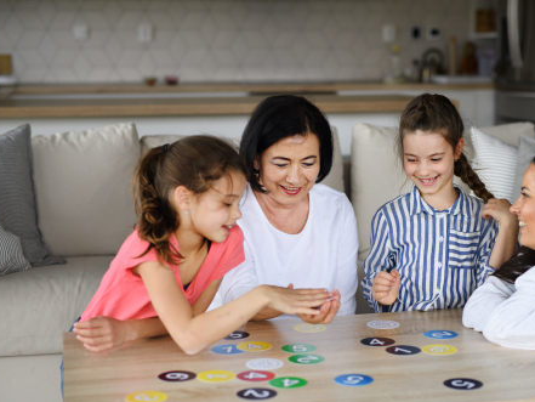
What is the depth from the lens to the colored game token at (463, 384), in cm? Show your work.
Edges: (443, 384), (483, 384)
True span parallel to the image plane ≈ 6.4 cm
Apparent span = 483 − 443 = 40 px
Focal length ≈ 680 px
Distance = focal length × true span ÷ apparent span = 680 × 6.4 ÷ 40 = 108.8 cm
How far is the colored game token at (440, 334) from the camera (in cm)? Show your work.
Edges: (423, 334), (457, 334)
True span parallel to the image plane ≈ 7.0 cm
Apparent span = 457 − 423 = 34 px
Distance = focal length × true span ÷ apparent span = 680 × 7.0 ÷ 34 = 140.0 cm
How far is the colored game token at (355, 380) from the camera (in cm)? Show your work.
Edges: (334, 379), (373, 380)
True span parallel to the image plane ≈ 6.5 cm
Apparent span = √((373 − 334)² + (380 − 379)²) = 39 px
Distance = focal length × true span ÷ apparent span = 680 × 6.5 ÷ 39 = 113.3 cm
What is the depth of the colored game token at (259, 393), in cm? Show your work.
Edges: (236, 393), (276, 393)
True span parallel to the image plane ≈ 6.3 cm
Apparent span = 276 − 236 = 40 px
Distance = focal length × true span ÷ apparent span = 680 × 6.3 ÷ 40 = 107.1 cm
